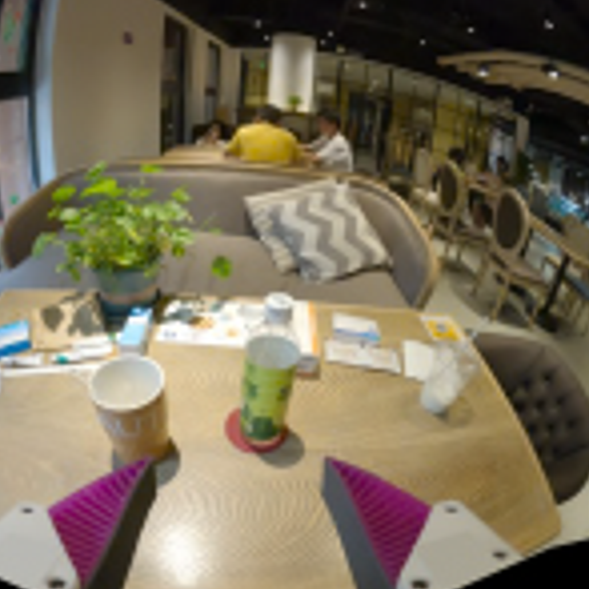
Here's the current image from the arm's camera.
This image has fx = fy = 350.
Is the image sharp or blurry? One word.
Blurry
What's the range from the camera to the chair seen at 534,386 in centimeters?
88.6
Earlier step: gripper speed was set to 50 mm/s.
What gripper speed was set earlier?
50 mm/s
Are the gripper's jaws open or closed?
Open
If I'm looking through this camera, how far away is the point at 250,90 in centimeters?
565.9
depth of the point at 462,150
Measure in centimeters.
371.5
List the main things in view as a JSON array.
["table", "cups", "potted plant", "cushion", "sofa", "chairs", "people", "papers", "gripper jaws"]
